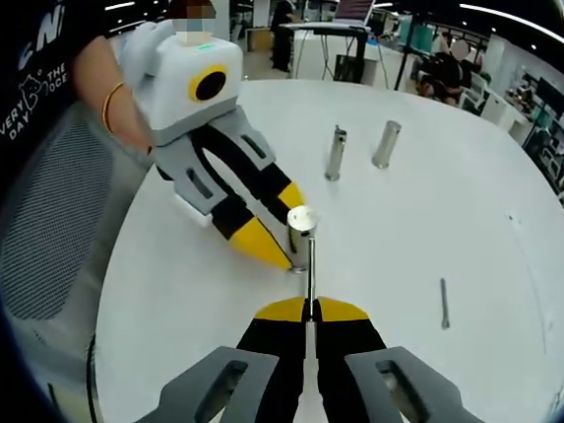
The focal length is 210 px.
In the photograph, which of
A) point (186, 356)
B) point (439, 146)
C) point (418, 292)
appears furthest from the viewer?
point (439, 146)

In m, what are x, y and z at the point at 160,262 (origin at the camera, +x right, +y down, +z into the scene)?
(-0.121, 0.051, 0.178)

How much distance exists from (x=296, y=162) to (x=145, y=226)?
205 mm

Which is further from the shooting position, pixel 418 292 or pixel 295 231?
pixel 418 292

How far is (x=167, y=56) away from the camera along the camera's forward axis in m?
0.076

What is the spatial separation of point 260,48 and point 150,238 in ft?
16.577

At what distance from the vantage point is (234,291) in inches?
6.46

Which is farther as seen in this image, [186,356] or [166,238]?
[166,238]

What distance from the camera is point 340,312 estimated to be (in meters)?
0.088

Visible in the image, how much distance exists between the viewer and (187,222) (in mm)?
207

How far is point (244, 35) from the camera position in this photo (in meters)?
3.439

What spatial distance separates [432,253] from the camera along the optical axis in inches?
6.87

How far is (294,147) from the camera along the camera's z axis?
282 mm

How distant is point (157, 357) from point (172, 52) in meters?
0.219

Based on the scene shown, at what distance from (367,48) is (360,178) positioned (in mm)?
1959

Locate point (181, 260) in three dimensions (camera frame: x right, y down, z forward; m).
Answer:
(-0.097, 0.047, 0.181)

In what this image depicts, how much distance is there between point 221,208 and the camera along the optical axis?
0.136 meters

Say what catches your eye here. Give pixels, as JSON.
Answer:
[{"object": "cotter pin", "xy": [311, 266]}]
